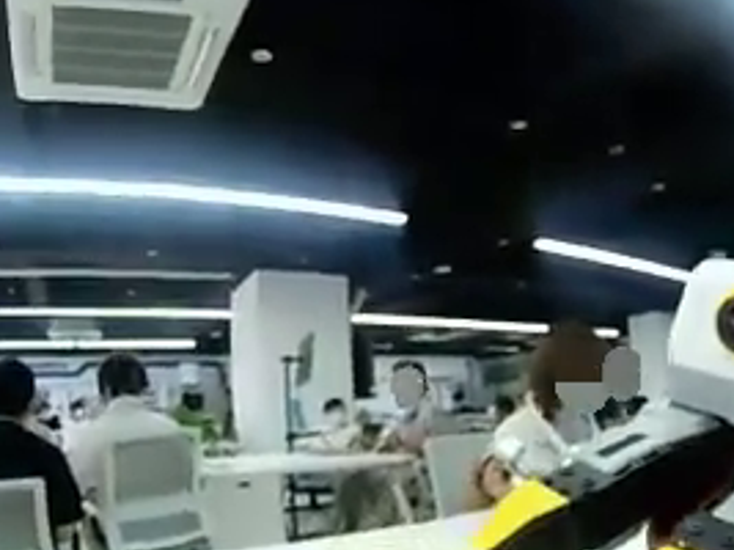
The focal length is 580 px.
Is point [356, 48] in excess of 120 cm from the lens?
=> yes
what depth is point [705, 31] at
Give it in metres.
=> Roughly 2.252 m.
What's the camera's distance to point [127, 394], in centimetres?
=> Somewhere near 228.0 cm.
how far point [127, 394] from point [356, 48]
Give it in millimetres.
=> 1832 mm
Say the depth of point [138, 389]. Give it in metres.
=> About 2.321 m.
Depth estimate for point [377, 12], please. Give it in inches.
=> It's about 93.1 in away.
